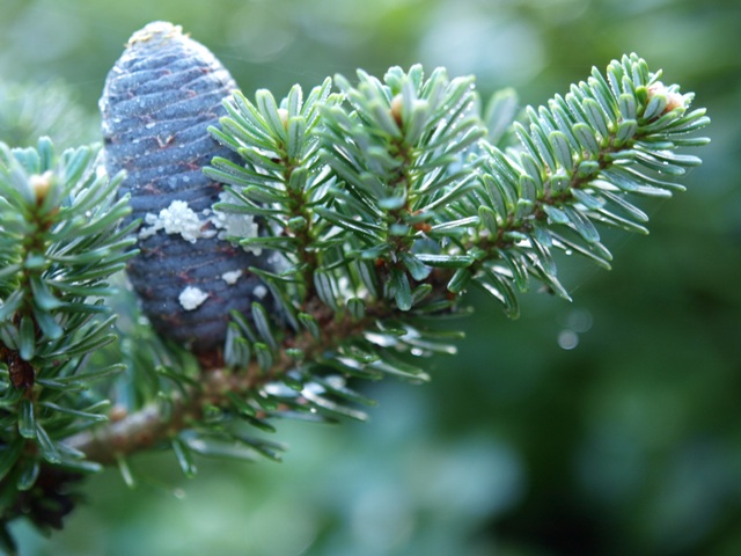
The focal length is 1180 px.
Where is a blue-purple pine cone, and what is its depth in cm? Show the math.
Location: (178, 187)
Edge pixels: (148, 24), (206, 351)
Size in the image = √((206 - 148)² + (351 - 24)²) = 332 px
True size ≈ 6.4 cm
Depth = focal length × true size / size in the image = 1180 × 6.4 / 332 = 22.7 cm
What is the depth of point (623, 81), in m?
0.205
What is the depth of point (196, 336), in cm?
24.0
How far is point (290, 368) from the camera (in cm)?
24.7
